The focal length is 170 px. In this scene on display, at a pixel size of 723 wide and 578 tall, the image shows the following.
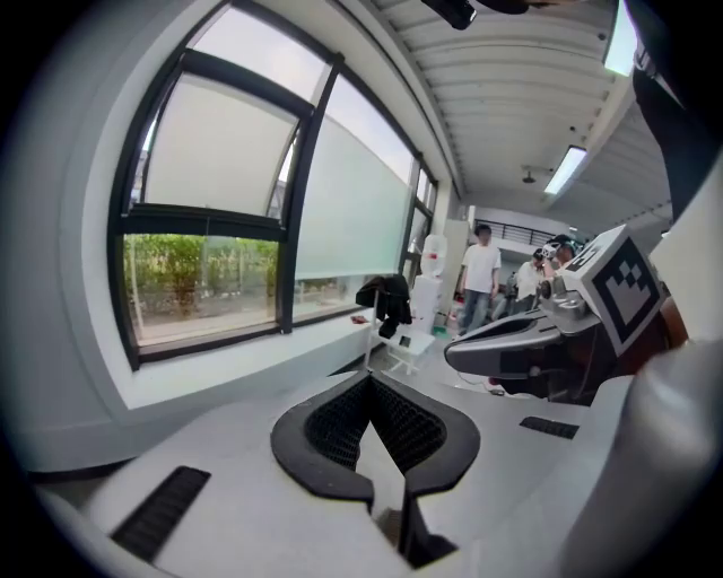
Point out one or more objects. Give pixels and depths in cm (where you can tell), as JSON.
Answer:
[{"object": "window", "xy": [216, 261]}, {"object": "chair", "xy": [401, 344], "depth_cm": 113.9}, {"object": "garment", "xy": [390, 299], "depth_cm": 120.4}, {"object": "dispenser", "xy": [432, 283], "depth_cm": 175.1}]

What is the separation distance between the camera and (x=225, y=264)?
756 millimetres

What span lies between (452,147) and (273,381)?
3158 mm

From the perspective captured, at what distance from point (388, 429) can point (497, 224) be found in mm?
4650

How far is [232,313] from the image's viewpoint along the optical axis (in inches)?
33.09

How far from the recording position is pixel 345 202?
4.145 feet

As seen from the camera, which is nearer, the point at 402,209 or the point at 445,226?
the point at 402,209

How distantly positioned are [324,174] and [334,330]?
3.715ft

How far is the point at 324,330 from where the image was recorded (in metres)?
1.234

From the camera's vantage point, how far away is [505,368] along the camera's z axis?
0.317ft

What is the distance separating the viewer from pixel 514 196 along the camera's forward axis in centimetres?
265.0

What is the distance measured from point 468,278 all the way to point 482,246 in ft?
1.640

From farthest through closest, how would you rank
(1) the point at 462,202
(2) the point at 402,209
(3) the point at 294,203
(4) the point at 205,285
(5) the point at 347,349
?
1. (1) the point at 462,202
2. (2) the point at 402,209
3. (5) the point at 347,349
4. (3) the point at 294,203
5. (4) the point at 205,285

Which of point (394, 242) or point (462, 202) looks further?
point (462, 202)

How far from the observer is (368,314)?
174.1 centimetres

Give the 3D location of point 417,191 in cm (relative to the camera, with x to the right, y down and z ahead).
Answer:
(72.8, -132.5, 211.7)

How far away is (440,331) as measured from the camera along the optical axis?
2.547 meters

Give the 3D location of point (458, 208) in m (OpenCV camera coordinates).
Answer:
(2.075, -1.761, 3.321)
